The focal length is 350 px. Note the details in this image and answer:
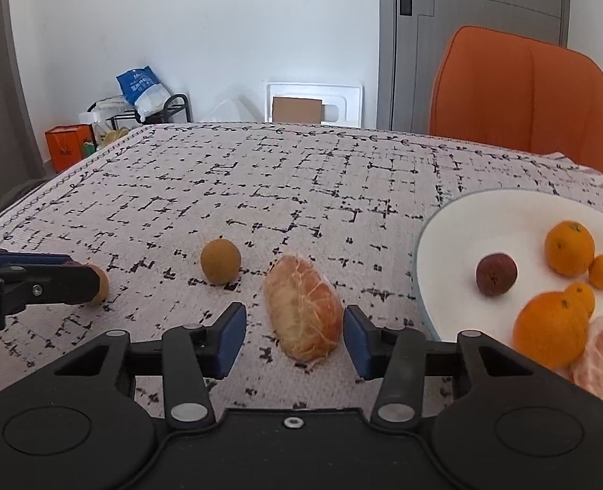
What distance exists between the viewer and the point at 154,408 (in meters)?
0.142

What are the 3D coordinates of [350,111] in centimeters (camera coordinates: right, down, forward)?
(23.2, -61.9, 154.9)

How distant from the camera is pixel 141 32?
155.4cm

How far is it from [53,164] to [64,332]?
105.97 inches

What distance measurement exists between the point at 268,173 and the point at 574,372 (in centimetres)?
29.0

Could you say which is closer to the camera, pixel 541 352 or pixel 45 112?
pixel 541 352

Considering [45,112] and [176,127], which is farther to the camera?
[45,112]

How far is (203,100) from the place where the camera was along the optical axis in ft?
5.687

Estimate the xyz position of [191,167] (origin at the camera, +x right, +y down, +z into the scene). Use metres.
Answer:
(-0.114, -0.080, 0.349)

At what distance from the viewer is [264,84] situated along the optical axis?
5.248ft

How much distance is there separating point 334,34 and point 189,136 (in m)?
1.275

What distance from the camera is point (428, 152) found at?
36.6cm

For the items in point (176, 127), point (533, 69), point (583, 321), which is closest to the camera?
point (583, 321)

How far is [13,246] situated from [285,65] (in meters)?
1.553

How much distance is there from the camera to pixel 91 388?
0.058 meters

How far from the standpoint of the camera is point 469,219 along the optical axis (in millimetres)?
208

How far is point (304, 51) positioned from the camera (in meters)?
1.462

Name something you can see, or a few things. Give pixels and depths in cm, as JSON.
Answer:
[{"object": "dark red fruit", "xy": [496, 274], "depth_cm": 17.8}, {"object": "peeled citrus segment", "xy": [304, 314], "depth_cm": 17.4}, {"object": "white plate", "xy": [449, 227], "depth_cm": 19.9}]
